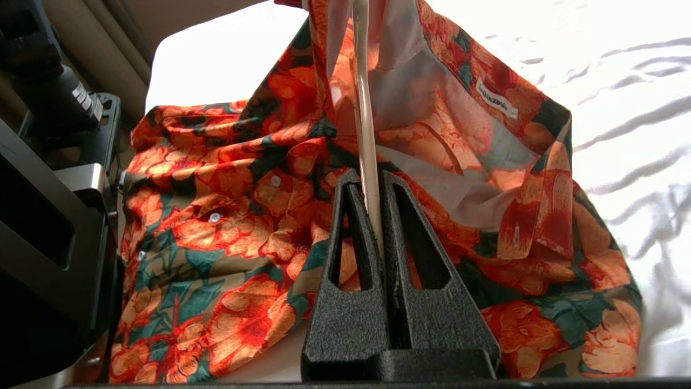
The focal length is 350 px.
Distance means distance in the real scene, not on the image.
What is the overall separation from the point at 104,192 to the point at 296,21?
49.6 centimetres

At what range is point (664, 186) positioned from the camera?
0.366 meters

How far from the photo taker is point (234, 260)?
37.8cm

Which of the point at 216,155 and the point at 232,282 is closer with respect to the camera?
the point at 232,282

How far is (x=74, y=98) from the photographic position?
583 mm

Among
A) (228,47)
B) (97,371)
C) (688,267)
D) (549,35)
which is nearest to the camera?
(688,267)

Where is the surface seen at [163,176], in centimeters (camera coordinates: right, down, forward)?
(-25.1, -2.4, 47.5)

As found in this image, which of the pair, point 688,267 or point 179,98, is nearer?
point 688,267

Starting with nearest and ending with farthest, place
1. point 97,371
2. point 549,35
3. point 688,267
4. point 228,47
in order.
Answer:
point 688,267 < point 97,371 < point 549,35 < point 228,47

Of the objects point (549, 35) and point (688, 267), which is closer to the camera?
point (688, 267)

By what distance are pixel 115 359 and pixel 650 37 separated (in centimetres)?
83.5

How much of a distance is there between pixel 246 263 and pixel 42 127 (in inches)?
19.84

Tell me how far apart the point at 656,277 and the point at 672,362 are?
75 mm

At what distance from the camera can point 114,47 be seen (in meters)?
1.290

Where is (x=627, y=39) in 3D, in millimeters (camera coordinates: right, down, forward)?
(433, -238, 525)

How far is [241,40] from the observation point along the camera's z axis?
2.368ft

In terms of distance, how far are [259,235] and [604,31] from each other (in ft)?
2.039

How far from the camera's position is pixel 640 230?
1.119 ft

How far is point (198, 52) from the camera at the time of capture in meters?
0.728

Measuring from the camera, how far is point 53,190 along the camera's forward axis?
0.393 metres

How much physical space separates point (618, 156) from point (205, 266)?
0.490 metres

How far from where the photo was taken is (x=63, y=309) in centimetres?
35.6

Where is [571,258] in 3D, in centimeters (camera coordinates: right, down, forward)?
(21.1, 6.0, 31.9)
